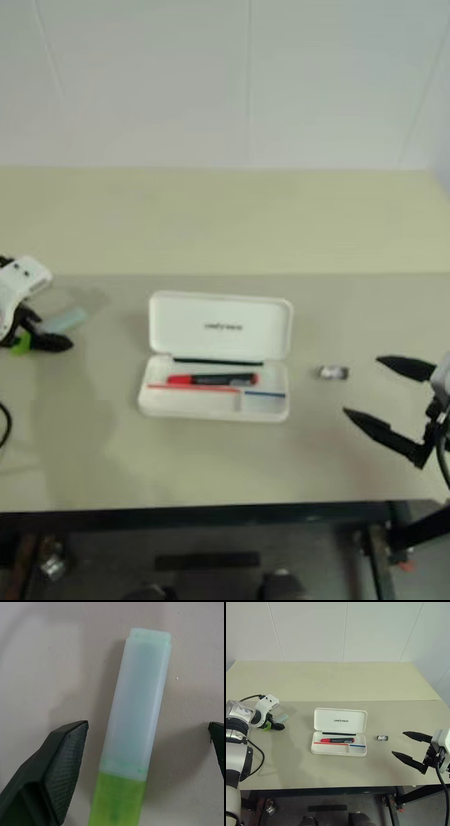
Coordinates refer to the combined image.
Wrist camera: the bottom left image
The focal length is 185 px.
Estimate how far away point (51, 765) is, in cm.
6.1
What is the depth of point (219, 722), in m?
0.096
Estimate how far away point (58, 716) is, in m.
0.109
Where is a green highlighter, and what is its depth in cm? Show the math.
Position in the image: (134, 728)
Edges: (108, 725), (154, 734)
Size in the image = sqrt((154 - 108)**2 + (734 - 725)**2) = 47 px
Actual size ~ 2.4 cm
Depth = focal length * actual size / size in the image = 185 * 2.4 / 47 = 9.4 cm
